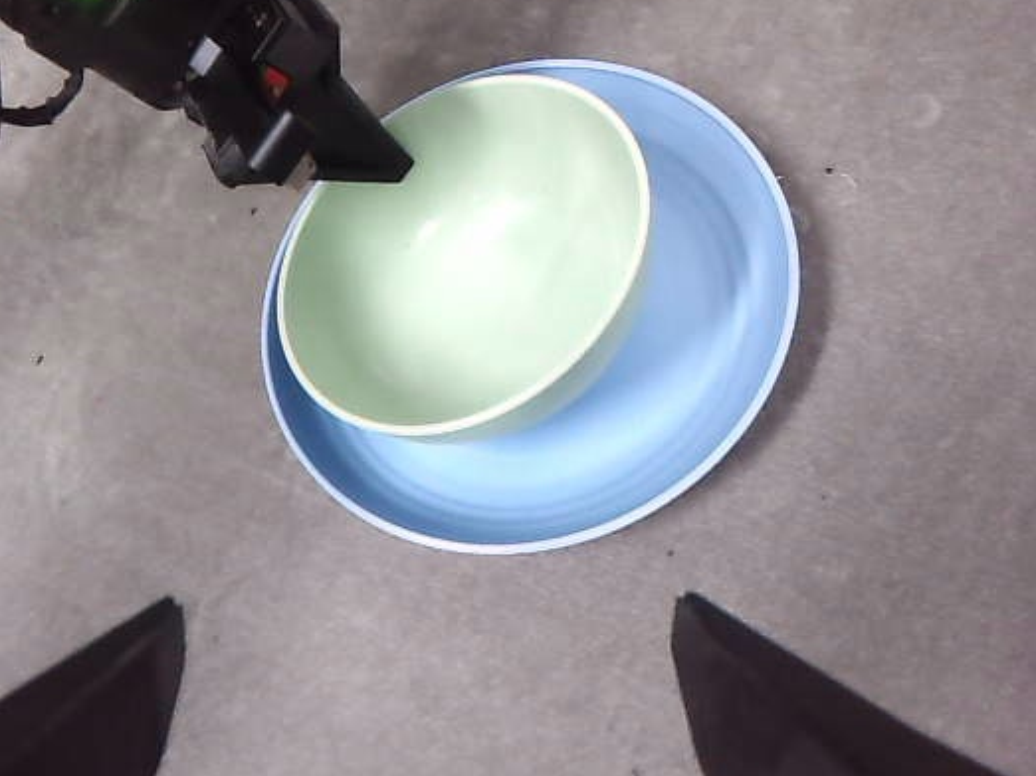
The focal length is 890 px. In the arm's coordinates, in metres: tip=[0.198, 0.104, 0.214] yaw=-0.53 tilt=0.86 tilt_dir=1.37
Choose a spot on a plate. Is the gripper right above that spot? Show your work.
Plate: at (686, 394)
Spot straight below the gripper: (632, 742)
Error right in the image ≈ 0.031 m
Error up in the image ≈ 0.114 m
Image right, in the arm's axes = (cos(yaw), sin(yaw)) = (cos(-0.53), sin(-0.53)) = (0.863, -0.506)
Image up, in the arm's axes = (-sin(yaw), cos(yaw)) = (0.506, 0.863)
Move = error right × image right + error up × image up = 0.031 × (0.863, -0.506) + 0.114 × (0.506, 0.863) = (0.084, 0.083) m
Target = tip + move = (0.198, 0.104) + (0.084, 0.083) = (0.282, 0.187) m
Length of the move = √(0.084² + 0.083²) = 0.118 m
Lined up (within 0.02 m)? 0.118 ≥ 0.02, so no
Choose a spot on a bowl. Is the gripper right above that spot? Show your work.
Bowl: at (460, 256)
Spot straight below the gripper: (632, 742)
Error right in the image ≈ -0.047 m
Error up in the image ≈ 0.180 m
Image right, in the arm's axes = (cos(yaw), sin(yaw)) = (cos(-0.53), sin(-0.53)) = (0.863, -0.506)
Image up, in the arm's axes = (-sin(yaw), cos(yaw)) = (0.506, 0.863)
Move = error right × image right + error up × image up = -0.047 × (0.863, -0.506) + 0.180 × (0.506, 0.863) = (0.051, 0.179) m
Target = tip + move = (0.198, 0.104) + (0.051, 0.179) = (0.249, 0.283) m
Length of the move = √(0.051² + 0.179²) = 0.186 m
Lined up (within 0.02 m)? 0.186 ≥ 0.02, so no
